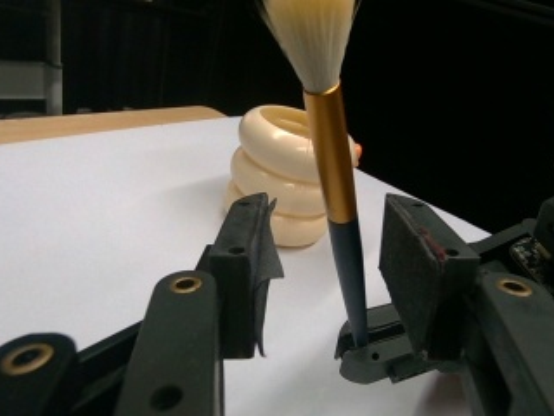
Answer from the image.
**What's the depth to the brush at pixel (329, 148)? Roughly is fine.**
8 cm.

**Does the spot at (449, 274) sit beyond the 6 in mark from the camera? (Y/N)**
N.

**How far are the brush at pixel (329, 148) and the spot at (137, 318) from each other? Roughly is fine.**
19 cm.

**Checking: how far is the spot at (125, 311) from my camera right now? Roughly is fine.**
23 cm.

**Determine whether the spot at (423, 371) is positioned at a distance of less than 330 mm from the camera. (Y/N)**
Y.

